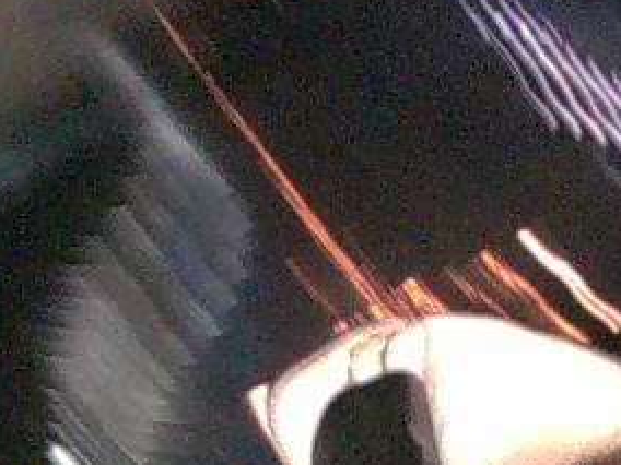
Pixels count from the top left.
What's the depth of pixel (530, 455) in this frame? 7 cm
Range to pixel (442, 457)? 7 cm
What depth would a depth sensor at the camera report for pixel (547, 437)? 7 cm
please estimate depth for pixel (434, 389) 8 cm
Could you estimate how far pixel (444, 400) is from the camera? 8 cm
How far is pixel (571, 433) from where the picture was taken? 7 cm
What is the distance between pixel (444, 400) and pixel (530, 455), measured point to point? 1 cm
